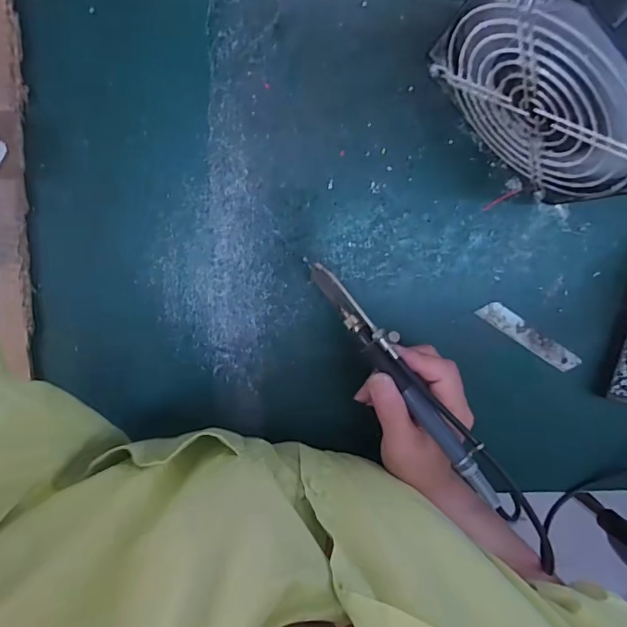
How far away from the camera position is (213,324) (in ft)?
1.192

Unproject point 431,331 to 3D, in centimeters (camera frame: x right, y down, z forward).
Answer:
(9.7, 1.5, 37.5)

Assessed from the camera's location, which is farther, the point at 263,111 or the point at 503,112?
the point at 263,111

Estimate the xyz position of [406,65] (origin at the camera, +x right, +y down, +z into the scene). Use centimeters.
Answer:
(6.9, -18.5, 34.6)

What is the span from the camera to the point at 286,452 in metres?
0.324

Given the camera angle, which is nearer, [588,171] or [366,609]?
[366,609]

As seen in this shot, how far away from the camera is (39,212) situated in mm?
338

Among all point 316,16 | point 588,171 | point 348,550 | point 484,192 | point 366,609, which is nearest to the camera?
point 366,609

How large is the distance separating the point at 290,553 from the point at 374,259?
227 millimetres

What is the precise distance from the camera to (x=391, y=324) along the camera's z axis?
0.372 metres

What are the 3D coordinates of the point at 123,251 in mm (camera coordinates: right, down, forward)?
(-144, -47, 348)

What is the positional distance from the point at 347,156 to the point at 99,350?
0.244 metres

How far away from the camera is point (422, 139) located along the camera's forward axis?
13.93 inches

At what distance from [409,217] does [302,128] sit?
0.107 meters

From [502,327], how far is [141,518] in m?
0.305

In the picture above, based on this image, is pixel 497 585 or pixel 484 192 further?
pixel 484 192

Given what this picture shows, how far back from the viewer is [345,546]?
253 mm

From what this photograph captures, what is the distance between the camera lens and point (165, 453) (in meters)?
0.275

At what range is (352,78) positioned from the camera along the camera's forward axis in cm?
34.4

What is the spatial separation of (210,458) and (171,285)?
14.0cm

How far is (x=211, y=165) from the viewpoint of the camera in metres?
0.343

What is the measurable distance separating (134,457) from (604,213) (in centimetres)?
39.4

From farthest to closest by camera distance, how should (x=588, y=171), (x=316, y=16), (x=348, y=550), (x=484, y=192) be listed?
(x=484, y=192) > (x=316, y=16) > (x=588, y=171) > (x=348, y=550)
